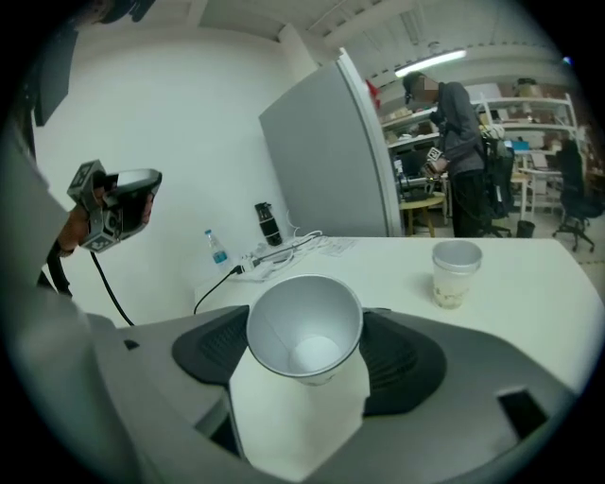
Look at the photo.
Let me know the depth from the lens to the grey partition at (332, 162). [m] From where the picture was taken, the grey partition at (332, 162) is about 0.557 m away.
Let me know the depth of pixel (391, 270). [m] From where the picture was taken, pixel (391, 270) is about 0.309 m away.
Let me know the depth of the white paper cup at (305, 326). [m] From where the picture was taken, the white paper cup at (305, 326) is about 0.109 m away.
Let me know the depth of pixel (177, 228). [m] From where the picture was taken, pixel (177, 228) is about 0.540 m away.
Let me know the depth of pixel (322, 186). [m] From where the picture was taken, pixel (322, 186) is about 0.634 m away.
